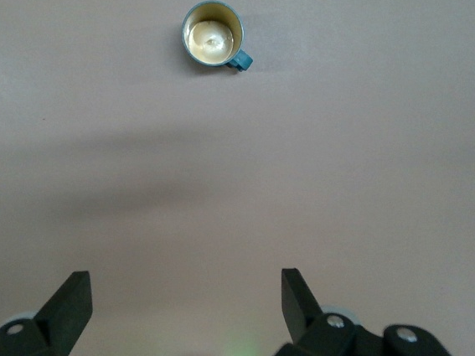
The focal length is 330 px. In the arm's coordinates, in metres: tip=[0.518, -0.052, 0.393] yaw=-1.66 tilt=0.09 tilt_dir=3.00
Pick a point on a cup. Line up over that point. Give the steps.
Cup: pixel (213, 29)
Spot straight below the gripper: (201, 143)
Gap right in the picture ≈ 0.021 m
Gap up in the picture ≈ 0.183 m
Picture right, in the arm's axes = (cos(yaw), sin(yaw)) = (cos(-1.66), sin(-1.66)) = (-0.089, -0.996)
Picture up, in the arm's axes = (-sin(yaw), cos(yaw)) = (0.996, -0.089)
Move = gap right × picture right + gap up × picture up = 0.021 × (-0.089, -0.996) + 0.183 × (0.996, -0.089) = (0.180, -0.037) m
New position = tip + move = (0.518, -0.052) + (0.180, -0.037) = (0.698, -0.089) m
Length of the move = √(0.180² + (-0.037)²) = 0.184 m
Lined up before the move (within 0.02 m)? 0.184 ≥ 0.02, so no
